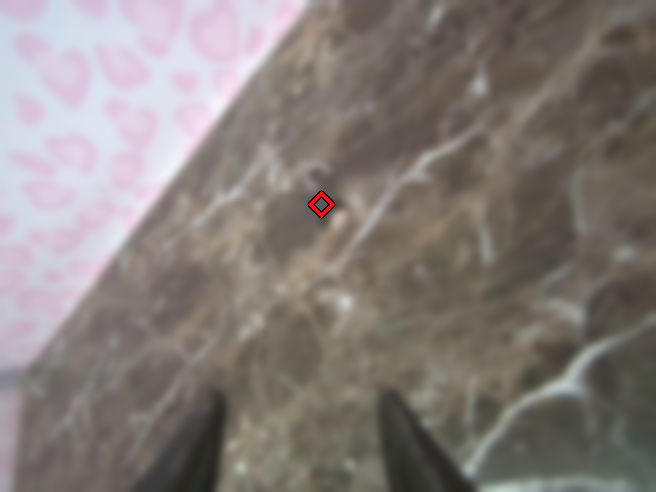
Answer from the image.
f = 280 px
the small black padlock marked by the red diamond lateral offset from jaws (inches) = right by 1.0
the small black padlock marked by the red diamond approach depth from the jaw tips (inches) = 8.0
